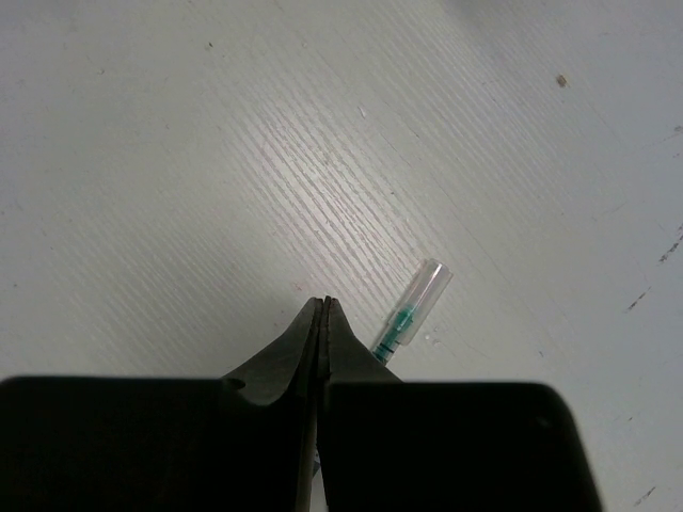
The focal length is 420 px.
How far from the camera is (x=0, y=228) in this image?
19.4 cm

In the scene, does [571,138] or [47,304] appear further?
[571,138]

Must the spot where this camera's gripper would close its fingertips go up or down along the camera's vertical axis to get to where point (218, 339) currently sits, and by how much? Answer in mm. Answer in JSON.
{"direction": "down", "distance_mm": 21}

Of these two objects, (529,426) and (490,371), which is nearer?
(529,426)

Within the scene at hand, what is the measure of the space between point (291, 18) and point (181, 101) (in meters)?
0.070

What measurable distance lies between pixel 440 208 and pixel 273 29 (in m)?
0.125

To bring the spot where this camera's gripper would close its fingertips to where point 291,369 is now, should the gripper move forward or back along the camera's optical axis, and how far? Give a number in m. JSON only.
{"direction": "back", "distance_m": 0.065}

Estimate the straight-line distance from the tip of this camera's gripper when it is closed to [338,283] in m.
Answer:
0.060

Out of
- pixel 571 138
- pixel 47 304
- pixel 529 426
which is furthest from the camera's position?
pixel 571 138

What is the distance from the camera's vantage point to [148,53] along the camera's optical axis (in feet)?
0.669

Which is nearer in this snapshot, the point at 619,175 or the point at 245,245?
the point at 245,245

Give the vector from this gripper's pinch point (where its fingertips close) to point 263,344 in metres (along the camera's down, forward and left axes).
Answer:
(0.023, 0.055, 0.032)

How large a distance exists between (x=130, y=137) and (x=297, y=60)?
0.091 m

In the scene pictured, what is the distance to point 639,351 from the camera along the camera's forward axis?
22.5 cm

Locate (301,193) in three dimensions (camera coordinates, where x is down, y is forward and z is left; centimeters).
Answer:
(-3.4, 20.9, 2.0)

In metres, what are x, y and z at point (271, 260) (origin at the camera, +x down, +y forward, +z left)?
(-0.001, 0.206, 0.035)

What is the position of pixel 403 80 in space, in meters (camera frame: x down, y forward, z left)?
(-0.095, 0.217, -0.032)

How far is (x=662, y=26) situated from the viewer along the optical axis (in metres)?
0.233

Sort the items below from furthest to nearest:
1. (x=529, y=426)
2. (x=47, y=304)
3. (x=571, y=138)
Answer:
(x=571, y=138)
(x=47, y=304)
(x=529, y=426)

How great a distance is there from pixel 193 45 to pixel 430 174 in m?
0.136

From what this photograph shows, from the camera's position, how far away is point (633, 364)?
0.735 ft

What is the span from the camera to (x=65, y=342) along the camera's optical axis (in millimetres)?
195

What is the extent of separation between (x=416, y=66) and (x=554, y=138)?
8.4cm

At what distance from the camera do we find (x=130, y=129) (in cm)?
20.2

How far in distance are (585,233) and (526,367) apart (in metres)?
0.079

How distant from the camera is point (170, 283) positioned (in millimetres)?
201

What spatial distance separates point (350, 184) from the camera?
0.212 metres
